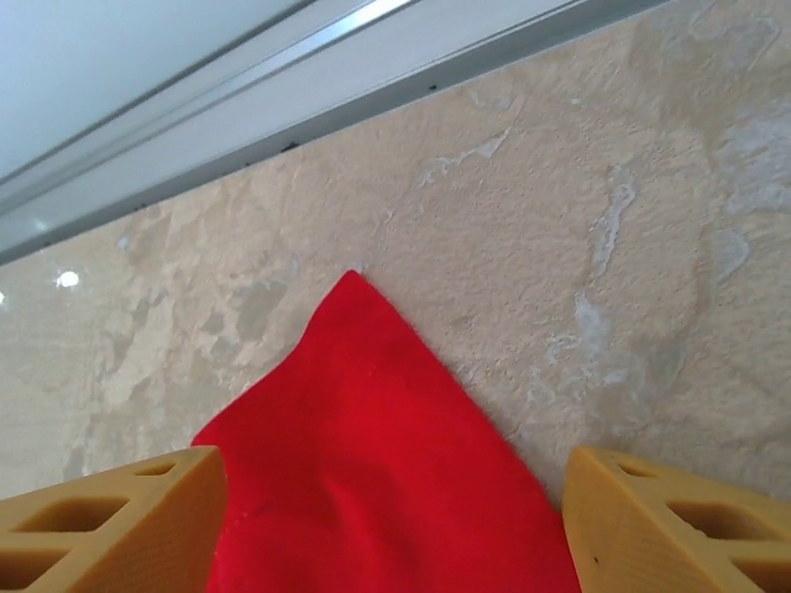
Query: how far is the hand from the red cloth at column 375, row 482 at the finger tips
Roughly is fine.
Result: About 2 cm from the red cloth at column 375, row 482.
